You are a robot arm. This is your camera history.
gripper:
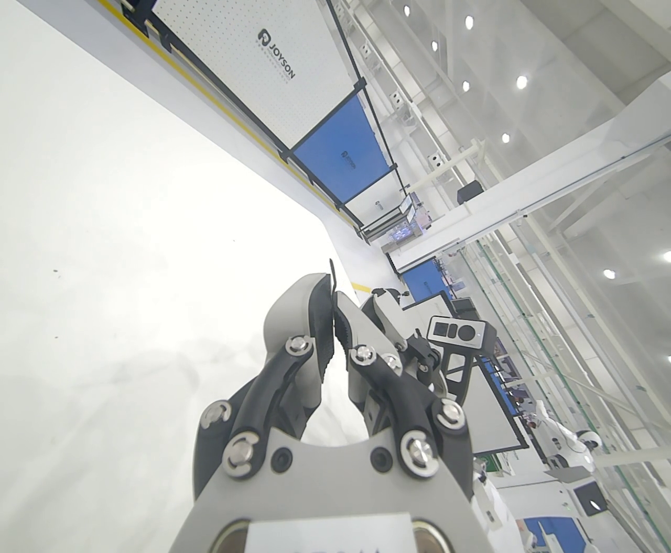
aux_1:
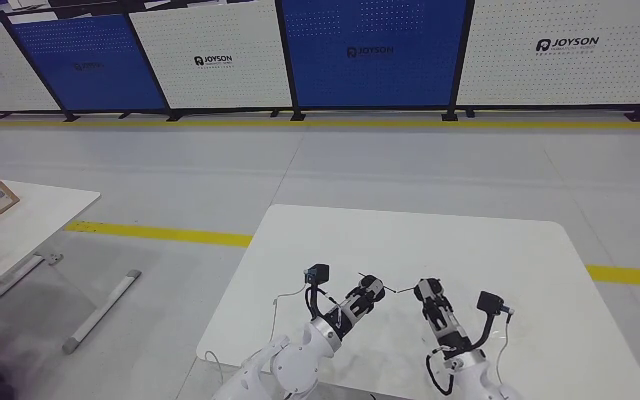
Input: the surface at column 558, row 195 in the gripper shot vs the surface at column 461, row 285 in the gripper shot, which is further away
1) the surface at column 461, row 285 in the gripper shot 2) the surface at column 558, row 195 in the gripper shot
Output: 1
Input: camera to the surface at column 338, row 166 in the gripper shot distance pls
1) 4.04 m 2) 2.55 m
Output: 2
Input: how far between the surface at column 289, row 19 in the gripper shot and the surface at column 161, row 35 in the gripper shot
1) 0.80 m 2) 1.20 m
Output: 1
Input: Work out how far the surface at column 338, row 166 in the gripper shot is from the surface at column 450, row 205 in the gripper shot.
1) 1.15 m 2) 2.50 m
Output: 2
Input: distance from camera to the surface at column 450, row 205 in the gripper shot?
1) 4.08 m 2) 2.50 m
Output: 1
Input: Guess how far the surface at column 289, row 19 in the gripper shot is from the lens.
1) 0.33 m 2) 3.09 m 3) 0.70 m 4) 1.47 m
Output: 4
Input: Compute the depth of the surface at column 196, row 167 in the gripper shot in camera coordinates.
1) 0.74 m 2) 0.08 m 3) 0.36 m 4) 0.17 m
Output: 3
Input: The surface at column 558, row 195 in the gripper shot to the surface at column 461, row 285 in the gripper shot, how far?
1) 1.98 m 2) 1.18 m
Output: 1
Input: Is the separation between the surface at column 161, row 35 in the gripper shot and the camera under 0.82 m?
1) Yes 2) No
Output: 2
